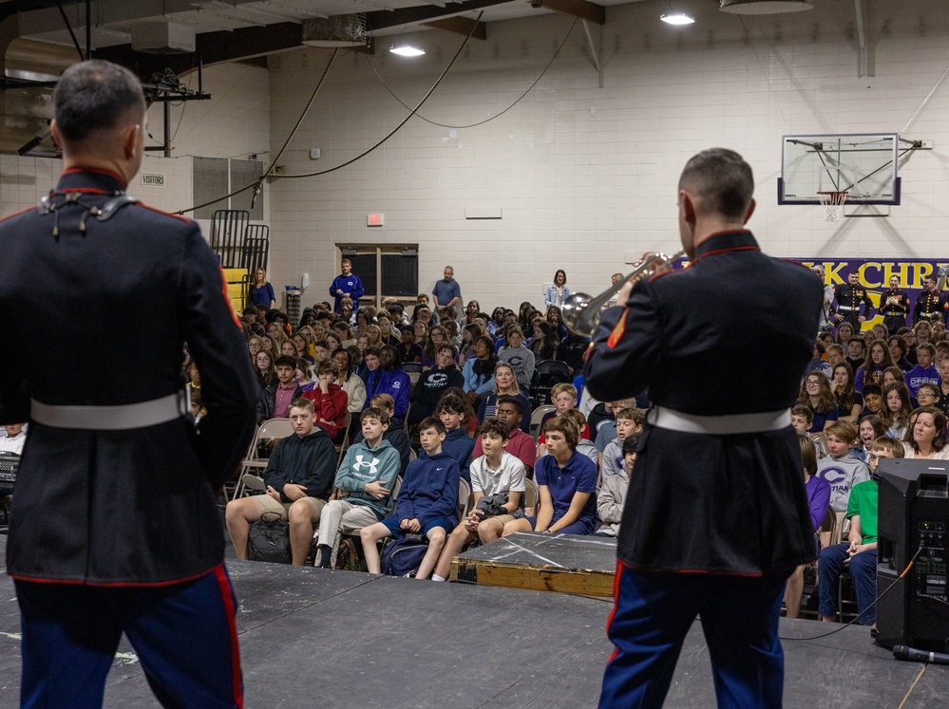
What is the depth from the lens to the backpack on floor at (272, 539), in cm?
628.5
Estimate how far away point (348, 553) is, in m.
6.098
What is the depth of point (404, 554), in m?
5.801
